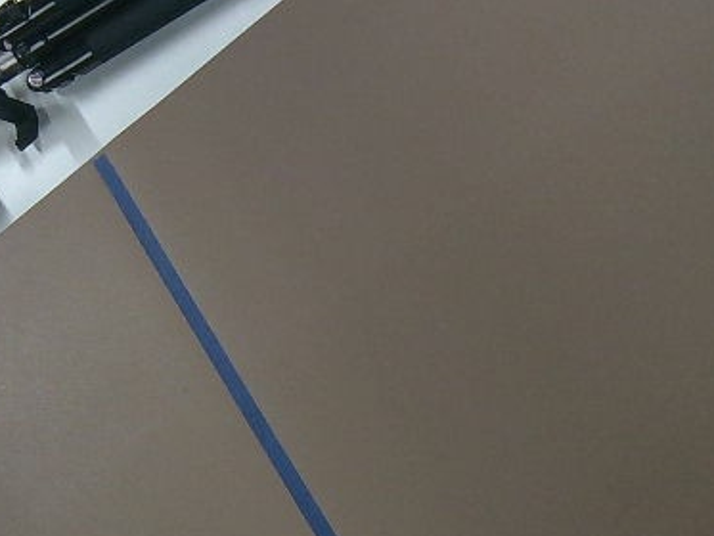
> Length of the straight line joining the spot at pixel (412,468) and the spot at pixel (316,165), in inches? Return JSON.
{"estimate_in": 6.9}
> Tell me the distance from the viewpoint to the spot at pixel (496,468). Measure in inches. Return JSON.
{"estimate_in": 18.0}
> The spot at pixel (596,483) — depth, in inches? Return JSON.
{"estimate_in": 17.5}
> I want to know how far the spot at pixel (688,133) is from the spot at pixel (64,167). Measure in inches. Return JSON.
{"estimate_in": 17.0}
> Depth of the spot at pixel (64,167) from the viewer, in inches? Return JSON.
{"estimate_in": 26.0}
> Please report the distance between the lens and the spot at pixel (316,165). Measure in inches. Return JSON.
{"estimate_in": 19.9}
